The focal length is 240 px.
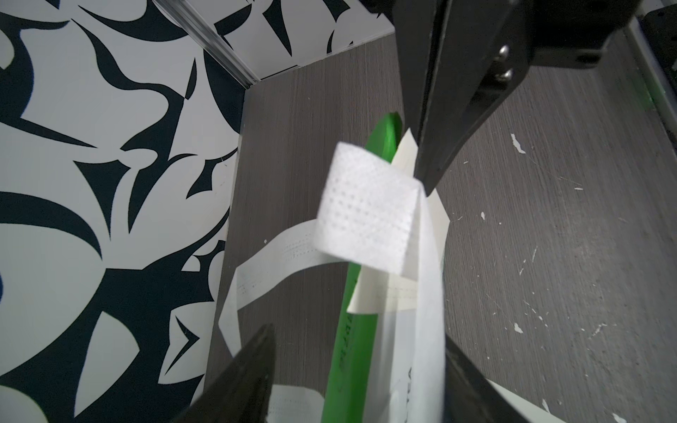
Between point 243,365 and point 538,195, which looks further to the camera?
point 538,195

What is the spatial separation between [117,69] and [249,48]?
27.6cm

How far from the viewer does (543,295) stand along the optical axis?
290 millimetres

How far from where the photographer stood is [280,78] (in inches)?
23.12

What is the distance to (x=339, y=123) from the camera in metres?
0.478

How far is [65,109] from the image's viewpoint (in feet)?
1.100

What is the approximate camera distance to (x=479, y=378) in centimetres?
6.8

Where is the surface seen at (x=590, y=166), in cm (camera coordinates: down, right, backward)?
(-4.4, 31.8, -30.7)

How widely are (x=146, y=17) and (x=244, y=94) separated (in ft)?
0.736

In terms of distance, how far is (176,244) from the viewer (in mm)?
441

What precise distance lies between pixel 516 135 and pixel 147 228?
607 millimetres

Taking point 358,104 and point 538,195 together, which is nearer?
point 538,195

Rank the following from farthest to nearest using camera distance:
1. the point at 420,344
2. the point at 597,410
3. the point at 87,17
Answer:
the point at 87,17 > the point at 597,410 > the point at 420,344

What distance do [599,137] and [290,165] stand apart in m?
0.487

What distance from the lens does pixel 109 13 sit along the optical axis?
0.398 metres

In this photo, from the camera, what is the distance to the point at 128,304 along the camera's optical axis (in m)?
0.368

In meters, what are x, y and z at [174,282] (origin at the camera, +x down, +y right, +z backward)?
(0.134, -0.310, -0.428)

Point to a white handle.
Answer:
(365,212)
